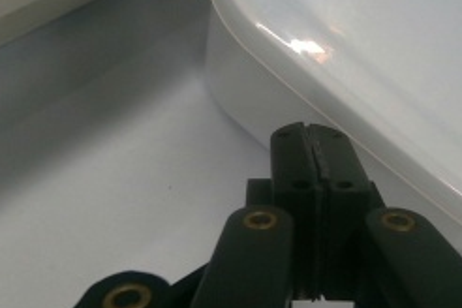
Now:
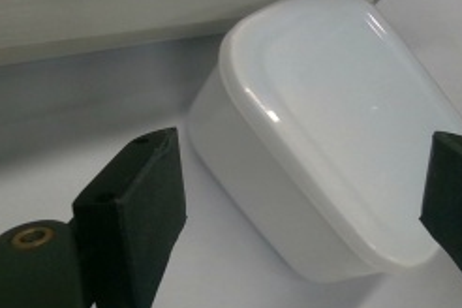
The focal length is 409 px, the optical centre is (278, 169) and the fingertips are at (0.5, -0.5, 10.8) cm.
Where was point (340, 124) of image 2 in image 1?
[422, 32]
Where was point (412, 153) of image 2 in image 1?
out of view
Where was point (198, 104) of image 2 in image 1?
[211, 51]
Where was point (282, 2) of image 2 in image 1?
out of view
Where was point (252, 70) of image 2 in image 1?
out of view
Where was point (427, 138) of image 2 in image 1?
out of view
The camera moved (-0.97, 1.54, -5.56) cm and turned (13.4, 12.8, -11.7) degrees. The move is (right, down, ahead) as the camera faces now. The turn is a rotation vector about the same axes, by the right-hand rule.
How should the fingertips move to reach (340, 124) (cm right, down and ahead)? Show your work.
Same point in image 1: (422, 32)
Lens distortion: small
With the camera's turn undone = (422, 32) rotated by (-13.4, -12.8, 11.7) degrees = (335, 156)
Parallax in y = 156 − 124 = 32 px
Pixels from centre = 156 − 169 = -13 px
Depth = (focal length × move down − pixels from centre × move ahead) ÷ parallax = (409 × 1.54 − (-13) × (-5.56)) ÷ 32 = (629.86 − 72.28) ÷ 32 = 557.58 ÷ 32 = 17.4 cm
Right of the camera = (x − centre x) × depth ÷ focal length = (340 − 278) × 17.4 ÷ 409 = 2.6 cm
Down from the camera = (y − centre y) × depth ÷ focal length = (124 − 169) × 17.4 ÷ 409 = -1.9 cm
From the fingertips = (right, down, depth) − fingertips = (2.6, -1.9, 17.4) − (0.5, -0.5, 10.8) = (2.1, -1.4, 6.6) cm
Between the fingers? no
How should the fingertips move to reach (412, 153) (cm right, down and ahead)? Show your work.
Same point in image 1: out of view, so can't triangulate
Estimated depth ≈ 18.5 cm
Right of the camera = (x − centre x) × depth ÷ focal length = (412 − 278) × 18.5 ÷ 409 = 6.1 cm
Down from the camera = (y − centre y) × depth ÷ focal length = (153 − 169) × 18.5 ÷ 409 = -0.7 cm
From the fingertips = (right, down, depth) − fingertips = (6.1, -0.7, 18.5) − (0.5, -0.5, 10.8) = (5.6, -0.2, 7.7) cm
Between the fingers? no
